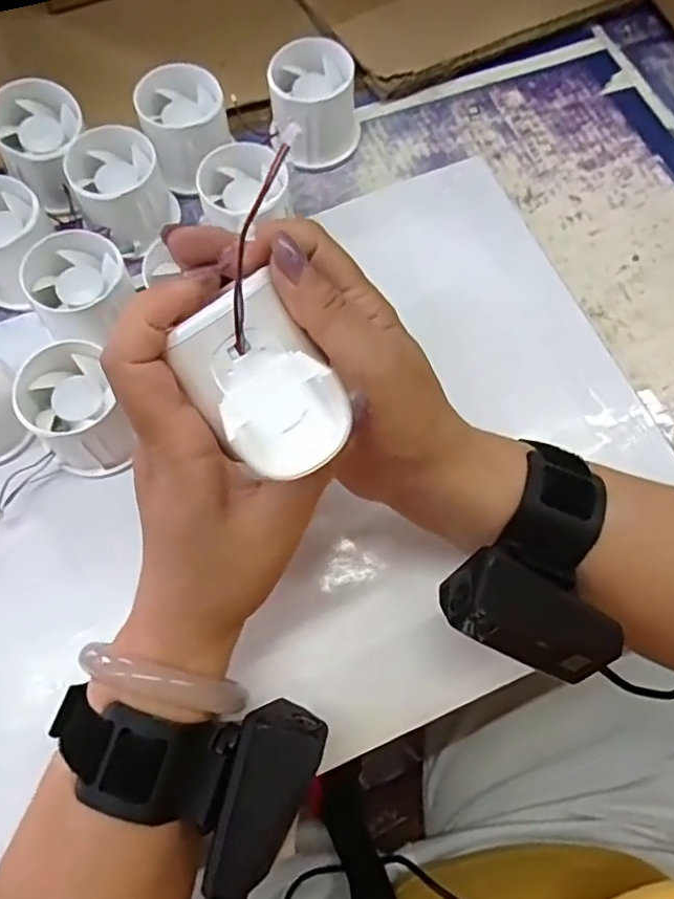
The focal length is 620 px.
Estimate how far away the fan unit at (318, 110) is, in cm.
39.0
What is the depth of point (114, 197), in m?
0.339
